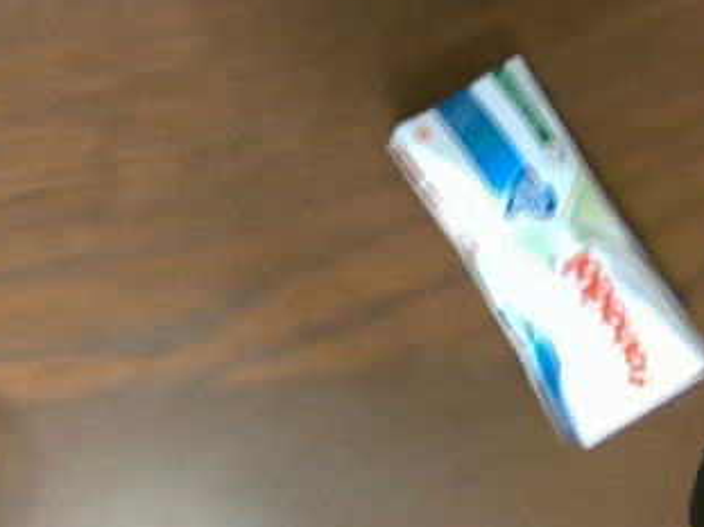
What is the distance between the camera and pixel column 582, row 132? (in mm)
271
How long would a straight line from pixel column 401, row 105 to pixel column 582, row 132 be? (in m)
0.067
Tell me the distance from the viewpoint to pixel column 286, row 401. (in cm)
26.6
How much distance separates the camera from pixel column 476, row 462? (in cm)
26.5
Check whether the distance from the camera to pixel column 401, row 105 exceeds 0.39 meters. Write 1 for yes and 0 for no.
0
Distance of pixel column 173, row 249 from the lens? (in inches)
10.6
